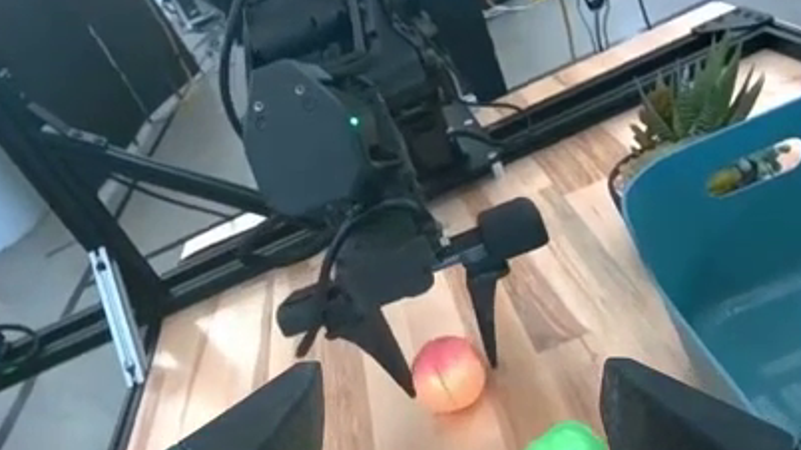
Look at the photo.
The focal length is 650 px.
What depth would a depth sensor at the camera report for the peach at (451, 377)? -> 43.2 centimeters
The peach at (451, 377) — how wide is it in reality? -> 4.9 centimeters
